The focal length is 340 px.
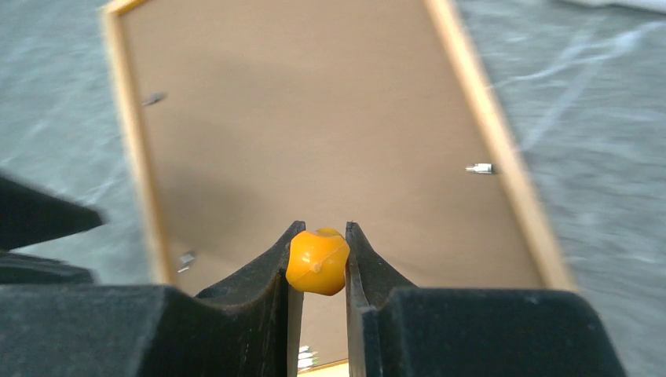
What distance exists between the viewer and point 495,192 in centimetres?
25.7

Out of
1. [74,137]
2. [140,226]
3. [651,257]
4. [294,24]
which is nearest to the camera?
[651,257]

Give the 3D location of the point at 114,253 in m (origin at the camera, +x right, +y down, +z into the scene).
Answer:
(-0.237, 0.070, 0.356)

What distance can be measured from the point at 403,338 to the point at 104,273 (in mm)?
419

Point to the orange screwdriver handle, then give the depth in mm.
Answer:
(316, 263), 94 mm

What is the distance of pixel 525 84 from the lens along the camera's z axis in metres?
0.271

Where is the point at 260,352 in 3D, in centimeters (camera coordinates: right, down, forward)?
(-1.4, 3.0, 6.2)

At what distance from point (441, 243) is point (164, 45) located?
343 mm

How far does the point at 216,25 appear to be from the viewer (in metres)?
0.344

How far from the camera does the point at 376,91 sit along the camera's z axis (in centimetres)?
29.1

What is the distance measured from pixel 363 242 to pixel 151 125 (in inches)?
12.60

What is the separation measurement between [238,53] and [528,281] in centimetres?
32.1

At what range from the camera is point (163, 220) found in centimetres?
33.2

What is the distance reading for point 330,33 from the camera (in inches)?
12.17

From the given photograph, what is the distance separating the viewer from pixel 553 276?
9.20 inches

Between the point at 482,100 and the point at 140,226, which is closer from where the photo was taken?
the point at 482,100

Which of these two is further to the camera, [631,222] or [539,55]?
[539,55]

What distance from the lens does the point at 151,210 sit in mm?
332
